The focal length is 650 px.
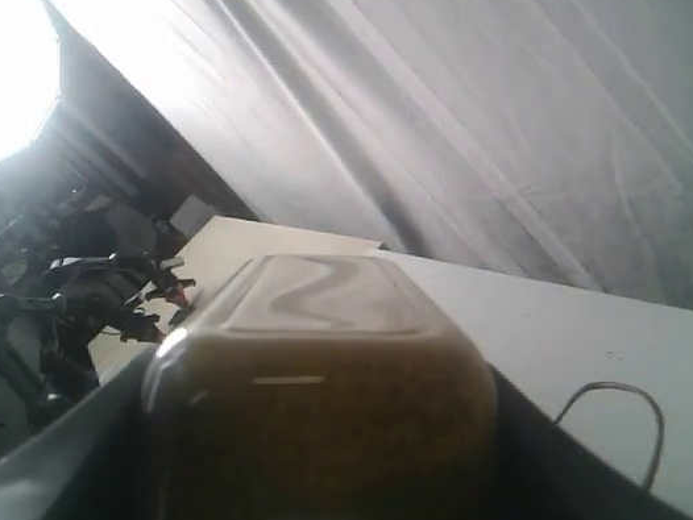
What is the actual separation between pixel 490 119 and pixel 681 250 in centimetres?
29.5

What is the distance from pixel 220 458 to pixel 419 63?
0.91m

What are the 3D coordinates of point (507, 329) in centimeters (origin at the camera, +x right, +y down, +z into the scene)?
(22.0, 9.5, 90.5)

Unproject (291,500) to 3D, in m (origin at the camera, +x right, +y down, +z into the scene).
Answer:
(-0.006, 0.027, 0.074)

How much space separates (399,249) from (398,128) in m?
0.64

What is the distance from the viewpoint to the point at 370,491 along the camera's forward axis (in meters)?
0.08

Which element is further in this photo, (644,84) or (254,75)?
(254,75)

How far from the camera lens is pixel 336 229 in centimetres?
206.7

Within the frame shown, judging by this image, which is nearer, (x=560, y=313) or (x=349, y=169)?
(x=560, y=313)

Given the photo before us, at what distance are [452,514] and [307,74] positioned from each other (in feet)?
4.08

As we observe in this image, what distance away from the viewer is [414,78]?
3.177 feet

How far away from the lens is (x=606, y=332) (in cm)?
78.0

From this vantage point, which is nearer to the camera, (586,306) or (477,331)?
(586,306)

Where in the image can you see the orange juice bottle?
(320, 375)

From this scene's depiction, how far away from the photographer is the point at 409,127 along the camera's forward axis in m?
1.12

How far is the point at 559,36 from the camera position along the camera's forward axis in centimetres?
68.0

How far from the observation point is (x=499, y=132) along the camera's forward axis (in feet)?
3.02

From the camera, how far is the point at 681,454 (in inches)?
24.16
